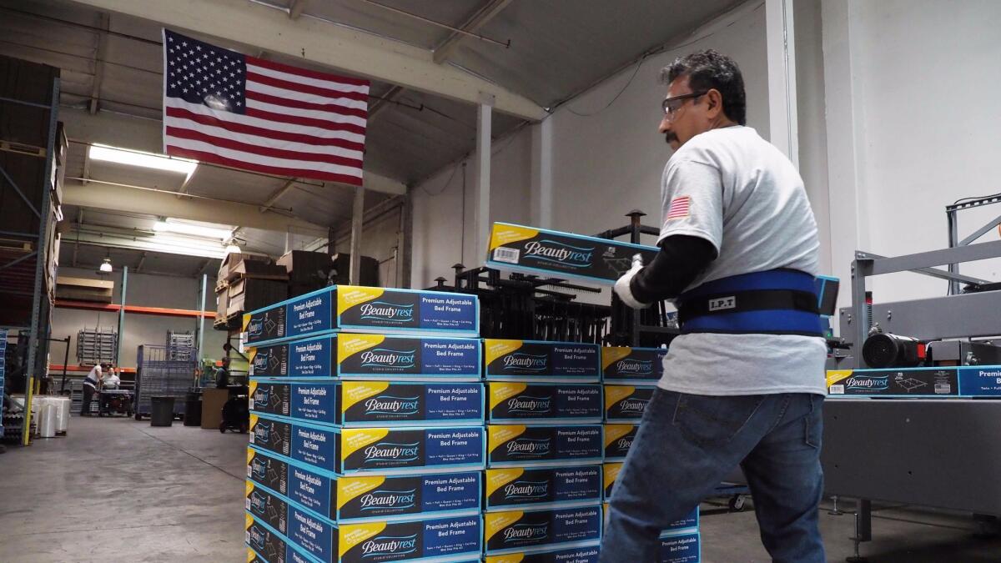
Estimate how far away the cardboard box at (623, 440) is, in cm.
252.5
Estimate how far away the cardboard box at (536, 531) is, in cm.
234.2
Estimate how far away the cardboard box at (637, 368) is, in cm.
256.8
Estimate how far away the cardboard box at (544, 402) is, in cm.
239.3
